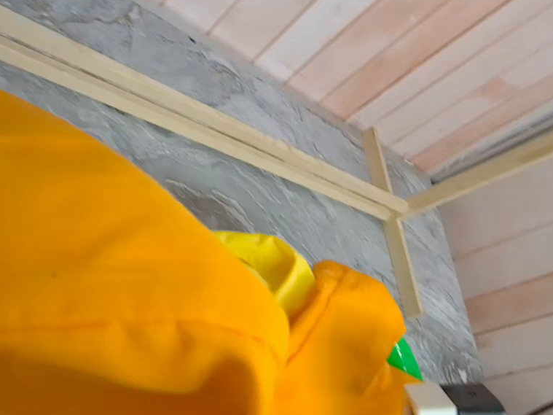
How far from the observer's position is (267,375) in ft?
0.333

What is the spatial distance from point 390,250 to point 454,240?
29.6 centimetres

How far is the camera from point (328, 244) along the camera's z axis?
58.0cm

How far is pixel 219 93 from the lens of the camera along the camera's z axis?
1.763 feet

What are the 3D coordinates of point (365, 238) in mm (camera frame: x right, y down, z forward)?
(114, 36, 647)

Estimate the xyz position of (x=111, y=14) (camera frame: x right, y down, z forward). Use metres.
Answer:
(-0.161, -0.176, 0.458)

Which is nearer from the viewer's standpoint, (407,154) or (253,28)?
(253,28)

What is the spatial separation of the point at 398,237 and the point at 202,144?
1.050ft

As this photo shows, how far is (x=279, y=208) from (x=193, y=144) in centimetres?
11.9

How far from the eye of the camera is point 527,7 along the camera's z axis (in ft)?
2.057

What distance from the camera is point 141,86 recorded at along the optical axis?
407 millimetres

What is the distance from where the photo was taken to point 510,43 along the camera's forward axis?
2.215 ft

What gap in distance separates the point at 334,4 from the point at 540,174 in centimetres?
49.0

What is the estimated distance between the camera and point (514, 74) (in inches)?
28.66

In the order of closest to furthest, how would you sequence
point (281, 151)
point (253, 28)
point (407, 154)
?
point (281, 151)
point (253, 28)
point (407, 154)

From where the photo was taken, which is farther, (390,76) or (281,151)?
(390,76)

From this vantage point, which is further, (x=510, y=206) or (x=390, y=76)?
(x=510, y=206)

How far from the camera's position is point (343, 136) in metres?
0.700

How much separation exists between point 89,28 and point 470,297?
73.4 centimetres

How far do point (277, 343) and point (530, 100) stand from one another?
798mm

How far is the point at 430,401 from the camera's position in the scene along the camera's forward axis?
26.8 cm

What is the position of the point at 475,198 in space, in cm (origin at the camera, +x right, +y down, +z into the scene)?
(36.0, -1.8, 91.0)

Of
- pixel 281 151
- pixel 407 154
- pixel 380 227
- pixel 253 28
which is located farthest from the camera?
pixel 407 154
